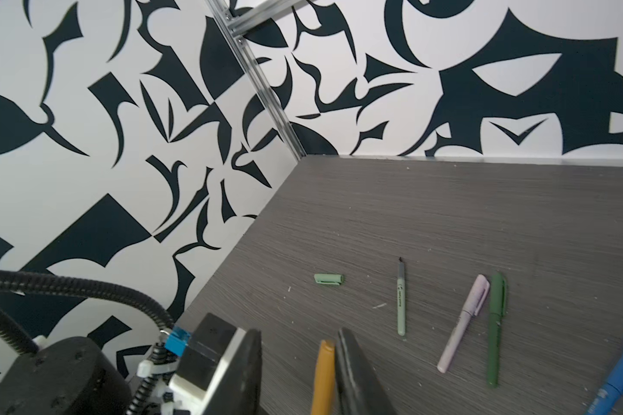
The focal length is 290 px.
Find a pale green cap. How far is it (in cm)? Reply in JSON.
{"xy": [328, 279], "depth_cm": 53.9}
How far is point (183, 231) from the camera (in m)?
0.746
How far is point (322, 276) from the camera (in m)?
0.549
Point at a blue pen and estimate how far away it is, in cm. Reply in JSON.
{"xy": [615, 385], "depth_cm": 28.4}
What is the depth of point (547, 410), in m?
0.301
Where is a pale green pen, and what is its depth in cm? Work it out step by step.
Location: (400, 300)
Edges: (401, 257), (401, 336)
Size in the image = 336 - 257 = 79 px
Real size: about 11.7 cm
Depth = focal length * real size / size in the image = 290 * 11.7 / 79 = 42.9 cm
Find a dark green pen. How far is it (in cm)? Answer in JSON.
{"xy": [495, 327], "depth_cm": 36.4}
